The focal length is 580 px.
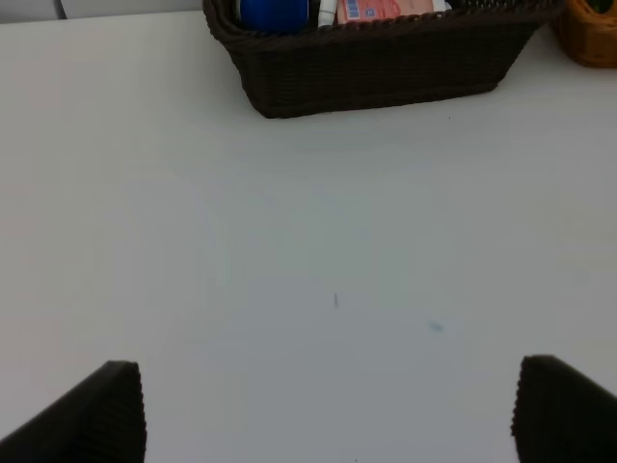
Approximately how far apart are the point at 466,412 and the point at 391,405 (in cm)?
4.4

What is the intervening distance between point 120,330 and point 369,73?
0.276m

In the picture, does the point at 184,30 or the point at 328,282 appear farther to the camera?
the point at 184,30

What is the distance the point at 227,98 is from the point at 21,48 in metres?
0.218

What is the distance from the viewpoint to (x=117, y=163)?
0.482 meters

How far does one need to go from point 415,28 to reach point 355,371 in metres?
0.249

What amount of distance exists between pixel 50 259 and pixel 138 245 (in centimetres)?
6.1

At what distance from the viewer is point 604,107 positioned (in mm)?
529

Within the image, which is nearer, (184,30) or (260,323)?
(260,323)

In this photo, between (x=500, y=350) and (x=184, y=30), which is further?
(x=184, y=30)

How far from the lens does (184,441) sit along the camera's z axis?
0.340 meters

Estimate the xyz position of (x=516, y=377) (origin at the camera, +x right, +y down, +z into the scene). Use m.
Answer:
(0.129, 0.093, 0.366)

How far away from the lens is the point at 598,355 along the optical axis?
37.5 centimetres

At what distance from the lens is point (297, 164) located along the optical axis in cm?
48.4

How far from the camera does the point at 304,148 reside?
49.6 cm

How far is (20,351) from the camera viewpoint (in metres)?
0.375

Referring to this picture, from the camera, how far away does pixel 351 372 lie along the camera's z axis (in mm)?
367

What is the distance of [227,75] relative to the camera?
1.821 ft

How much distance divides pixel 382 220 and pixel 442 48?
0.480 ft

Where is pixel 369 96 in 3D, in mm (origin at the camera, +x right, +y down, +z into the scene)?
(54, -113, 509)

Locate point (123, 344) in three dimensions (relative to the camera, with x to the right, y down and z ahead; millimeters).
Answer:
(-118, 75, 378)
